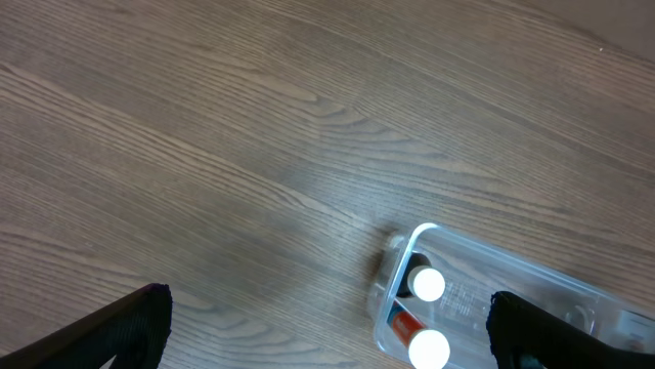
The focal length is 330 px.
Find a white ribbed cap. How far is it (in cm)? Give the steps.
Pixel: (428, 350)
Endpoints: (408, 349), (449, 349)
Size in the image = 449 - 408 = 41 px
Actual size ≈ 3.4 cm
Depth = focal length · actual size / size in the image = 330 · 3.4 / 41 = 27.4 cm
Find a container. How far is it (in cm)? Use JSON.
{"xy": [483, 271], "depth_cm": 42.5}
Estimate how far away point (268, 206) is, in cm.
40.4
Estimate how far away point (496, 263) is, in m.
0.428
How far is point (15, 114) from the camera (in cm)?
38.4
